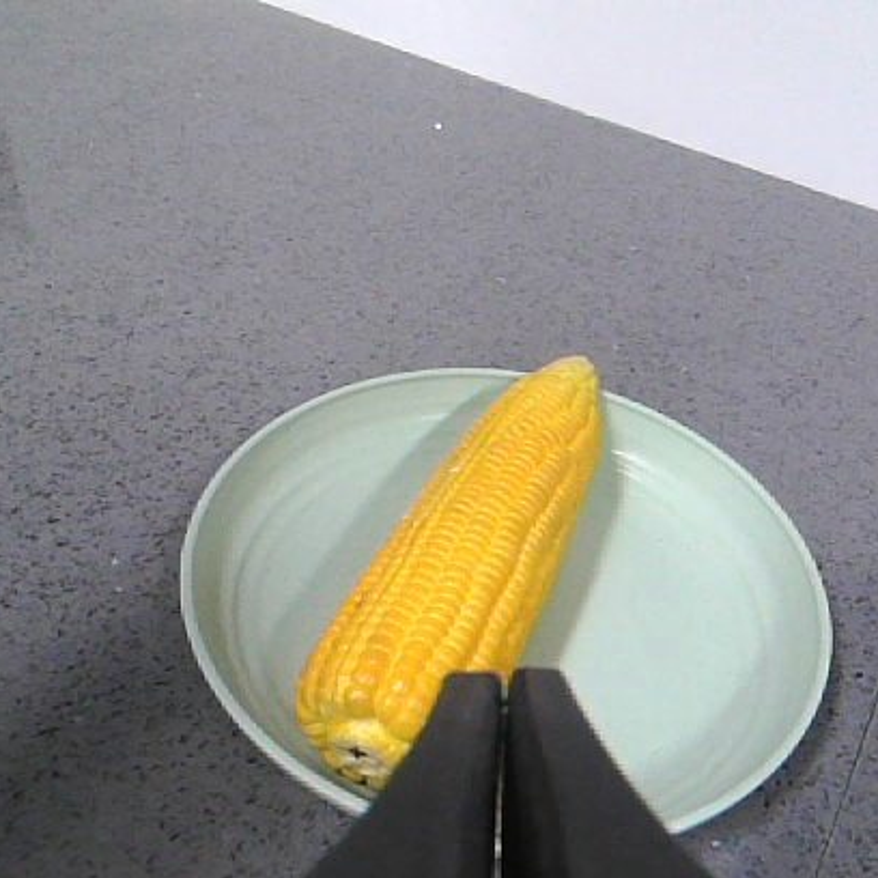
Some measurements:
Q: Suppose the right side of the image were blacked out. Would the white plate at pixel (x=687, y=629) be hidden?
A: Yes.
Q: If a crop mistakenly cut the white plate at pixel (x=687, y=629) out of the photo, which half was removed, left or right?
A: Right.
